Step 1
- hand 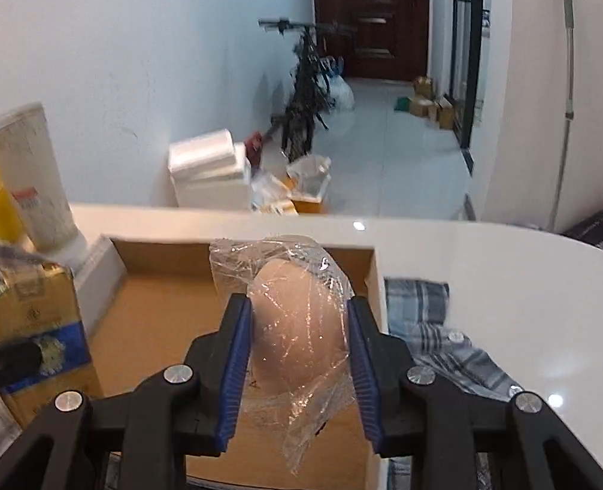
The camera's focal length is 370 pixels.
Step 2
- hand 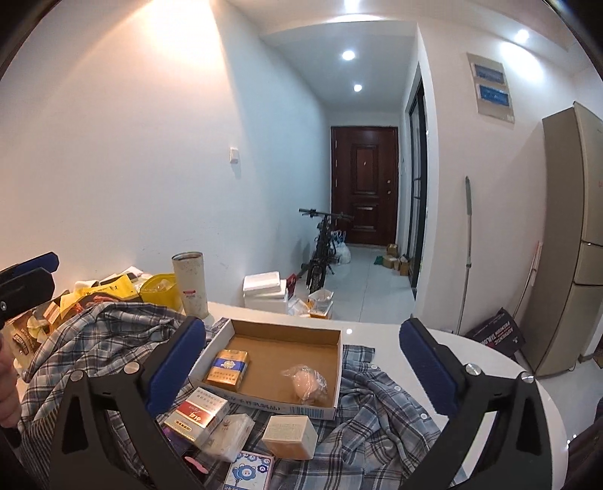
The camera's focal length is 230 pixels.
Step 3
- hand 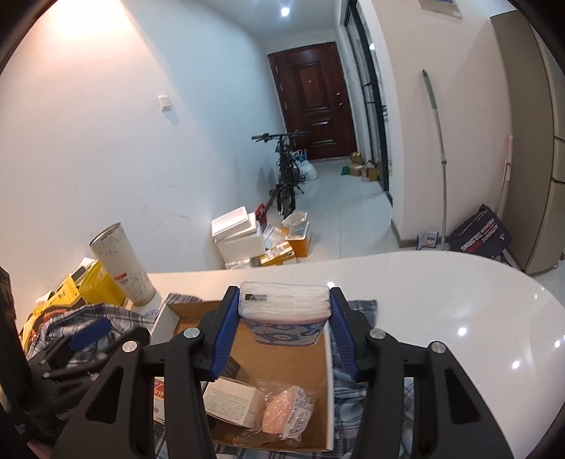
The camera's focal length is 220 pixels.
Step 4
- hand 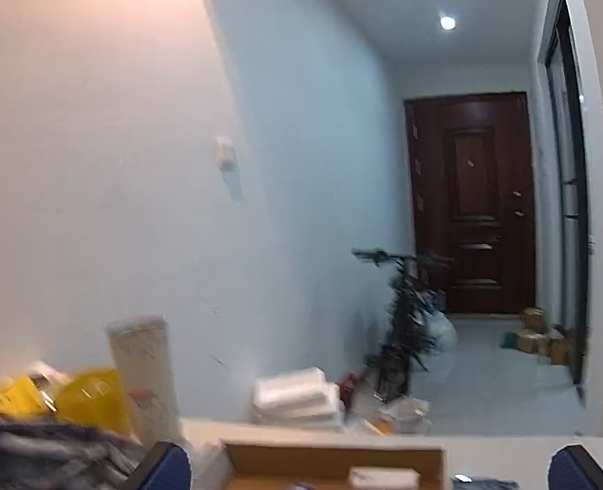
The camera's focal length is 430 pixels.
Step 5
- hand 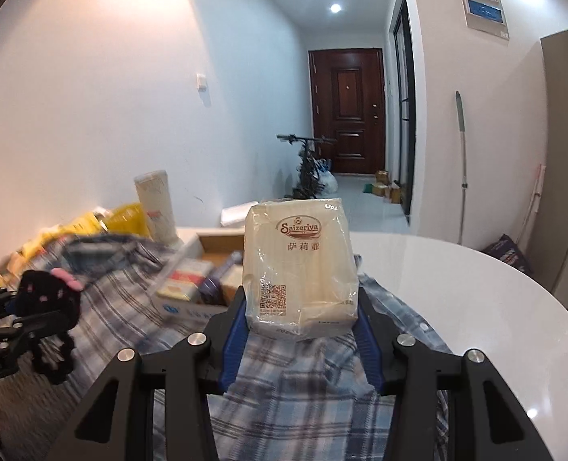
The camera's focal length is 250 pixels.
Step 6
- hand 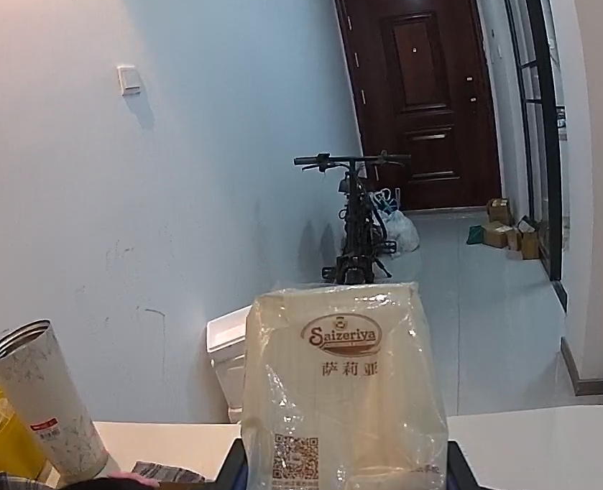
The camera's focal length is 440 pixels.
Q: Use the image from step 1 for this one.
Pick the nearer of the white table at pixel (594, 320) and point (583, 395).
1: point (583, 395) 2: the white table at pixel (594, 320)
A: 1
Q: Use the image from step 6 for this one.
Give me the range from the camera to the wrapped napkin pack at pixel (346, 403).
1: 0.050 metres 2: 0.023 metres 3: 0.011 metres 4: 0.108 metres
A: 4
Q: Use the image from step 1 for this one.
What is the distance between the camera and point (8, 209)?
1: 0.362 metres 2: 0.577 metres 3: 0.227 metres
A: 1
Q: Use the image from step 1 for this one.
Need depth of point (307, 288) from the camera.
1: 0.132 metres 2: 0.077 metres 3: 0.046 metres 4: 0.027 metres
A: 1
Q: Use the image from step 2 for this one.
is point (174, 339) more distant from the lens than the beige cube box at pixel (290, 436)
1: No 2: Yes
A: 1
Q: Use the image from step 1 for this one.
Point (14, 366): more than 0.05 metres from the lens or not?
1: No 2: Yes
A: 2
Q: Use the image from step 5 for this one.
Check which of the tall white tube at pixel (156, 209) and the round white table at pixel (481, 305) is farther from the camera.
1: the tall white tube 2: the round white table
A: 1
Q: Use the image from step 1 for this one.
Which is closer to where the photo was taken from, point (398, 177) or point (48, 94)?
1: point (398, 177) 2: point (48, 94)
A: 2
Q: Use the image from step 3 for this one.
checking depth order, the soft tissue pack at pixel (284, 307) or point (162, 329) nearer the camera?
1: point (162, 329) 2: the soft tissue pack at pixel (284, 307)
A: 2
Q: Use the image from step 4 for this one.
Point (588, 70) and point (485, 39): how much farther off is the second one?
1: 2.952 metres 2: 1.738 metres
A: 2
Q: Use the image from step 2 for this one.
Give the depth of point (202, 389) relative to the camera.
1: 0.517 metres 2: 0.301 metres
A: 2
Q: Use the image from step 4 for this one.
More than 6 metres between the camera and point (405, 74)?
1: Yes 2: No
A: 2
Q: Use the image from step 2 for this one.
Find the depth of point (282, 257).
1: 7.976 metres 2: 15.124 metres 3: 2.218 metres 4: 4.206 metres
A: 3
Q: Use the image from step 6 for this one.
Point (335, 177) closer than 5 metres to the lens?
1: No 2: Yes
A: 2
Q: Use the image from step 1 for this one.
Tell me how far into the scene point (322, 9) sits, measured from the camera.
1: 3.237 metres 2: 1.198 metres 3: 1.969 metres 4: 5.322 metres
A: 1
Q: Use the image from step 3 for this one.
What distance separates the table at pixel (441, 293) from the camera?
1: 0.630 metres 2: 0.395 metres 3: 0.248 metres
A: 3
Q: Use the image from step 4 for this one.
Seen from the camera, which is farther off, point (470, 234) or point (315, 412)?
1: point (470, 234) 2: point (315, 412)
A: 1
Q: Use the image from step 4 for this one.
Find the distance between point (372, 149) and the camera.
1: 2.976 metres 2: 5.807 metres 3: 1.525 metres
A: 1
